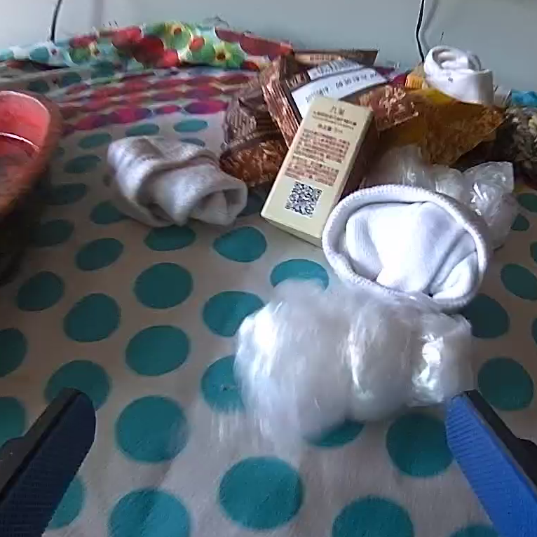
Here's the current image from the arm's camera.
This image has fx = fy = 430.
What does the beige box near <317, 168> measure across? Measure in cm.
Roughly 3.2 cm.

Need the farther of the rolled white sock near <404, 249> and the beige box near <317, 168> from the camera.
the beige box

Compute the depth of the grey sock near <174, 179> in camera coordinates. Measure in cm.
I'd estimate 19.2 cm.

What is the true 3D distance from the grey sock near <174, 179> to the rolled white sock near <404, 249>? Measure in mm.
I get 108 mm.

